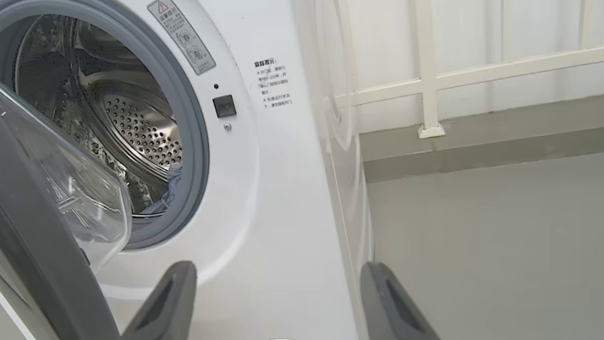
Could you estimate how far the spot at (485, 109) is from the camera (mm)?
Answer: 1250 mm from the camera.
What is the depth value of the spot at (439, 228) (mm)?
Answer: That's 954 mm.
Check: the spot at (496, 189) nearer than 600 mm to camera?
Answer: Nope.
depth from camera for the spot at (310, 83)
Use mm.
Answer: 406 mm.
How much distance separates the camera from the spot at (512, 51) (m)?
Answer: That's 1.150 m.
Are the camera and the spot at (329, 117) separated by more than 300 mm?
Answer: Yep.
